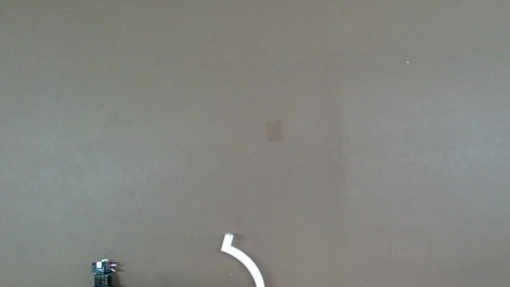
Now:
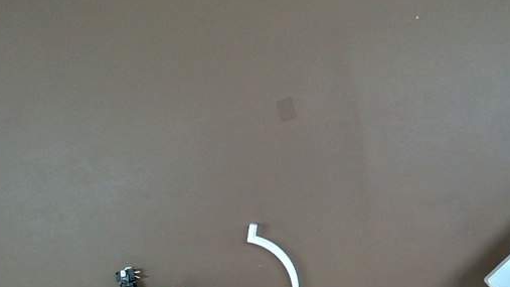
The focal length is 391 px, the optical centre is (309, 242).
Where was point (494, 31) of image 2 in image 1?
[477, 84]
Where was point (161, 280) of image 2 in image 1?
[135, 275]
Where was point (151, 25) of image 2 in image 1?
[158, 36]
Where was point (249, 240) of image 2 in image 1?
[223, 249]
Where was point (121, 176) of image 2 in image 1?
[110, 172]
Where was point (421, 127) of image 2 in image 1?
[400, 164]
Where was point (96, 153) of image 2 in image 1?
[90, 148]
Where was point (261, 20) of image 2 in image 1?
[261, 45]
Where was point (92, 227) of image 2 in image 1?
[76, 216]
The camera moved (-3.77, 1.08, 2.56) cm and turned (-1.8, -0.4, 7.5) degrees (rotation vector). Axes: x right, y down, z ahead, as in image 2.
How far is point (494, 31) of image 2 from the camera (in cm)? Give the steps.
Same point in image 1: (477, 84)
Lens distortion: small
Corrected for the turn = (477, 84) rotated by (1.8, 0.4, -7.5) degrees = (459, 48)
Disparity in x = 459 - 494 = -35 px
Pixels from centre = 459 - 309 = 150 px
Depth = (focal length × move right - pixels from centre × move ahead) / disparity = (391 × (-3.77) - 150 × 2.56) / (-35) = (-1474.07 - 384) / (-35) = -1858.07 / (-35) = 53.1 cm
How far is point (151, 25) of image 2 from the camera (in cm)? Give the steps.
Same point in image 1: (158, 36)
Lens distortion: small
Corrected for the turn = (158, 36) rotated by (1.8, 0.4, -7.5) degrees = (132, 42)
Disparity in x = 132 - 151 = -19 px
Pixels from centre = 132 - 309 = -177 px
Depth = (focal length × move right - pixels from centre × move ahead) / disparity = (391 × (-3.77) - (-177) × 2.56) / (-19) = (-1474.07 - (-453.12)) / (-19) = -1020.95 / (-19) = 53.7 cm
